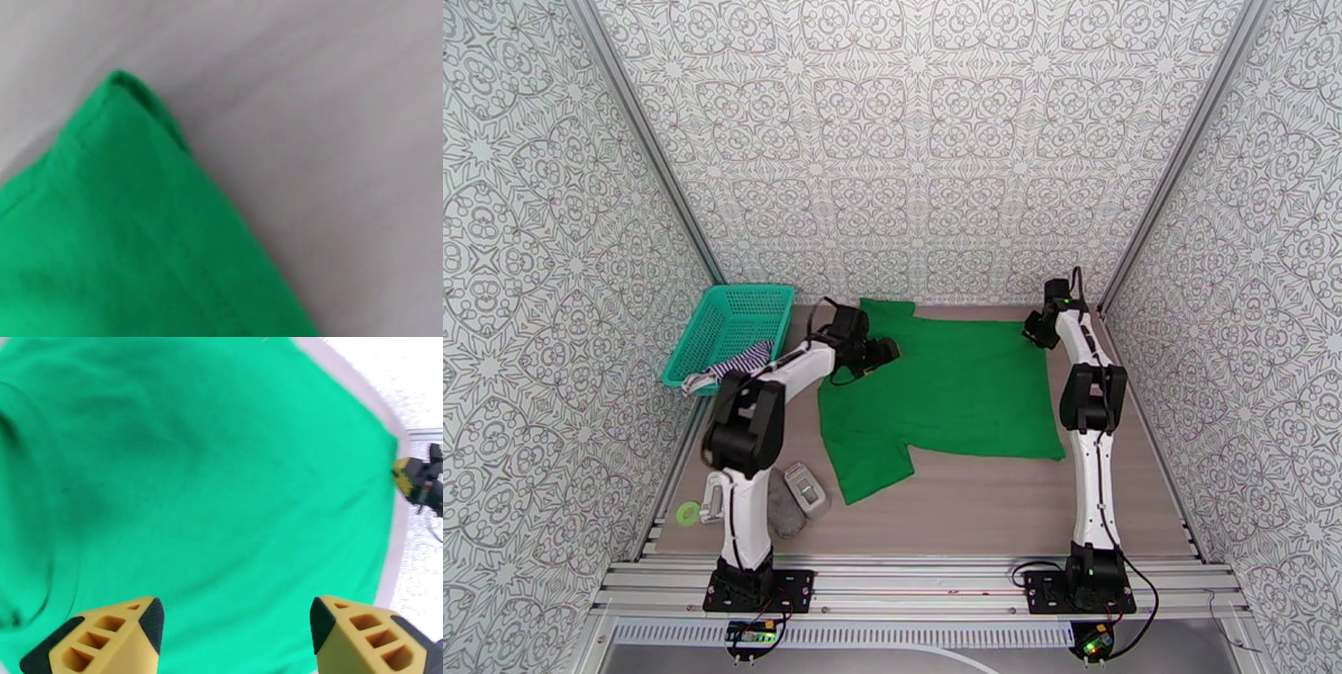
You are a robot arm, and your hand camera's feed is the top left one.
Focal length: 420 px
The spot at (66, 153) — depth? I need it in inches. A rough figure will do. approx. 4 in
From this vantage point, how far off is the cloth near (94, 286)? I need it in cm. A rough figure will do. approx. 10 cm
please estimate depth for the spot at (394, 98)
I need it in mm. approx. 79 mm
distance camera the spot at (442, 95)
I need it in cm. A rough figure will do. approx. 8 cm
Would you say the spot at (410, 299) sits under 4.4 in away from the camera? yes
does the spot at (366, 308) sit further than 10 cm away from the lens no
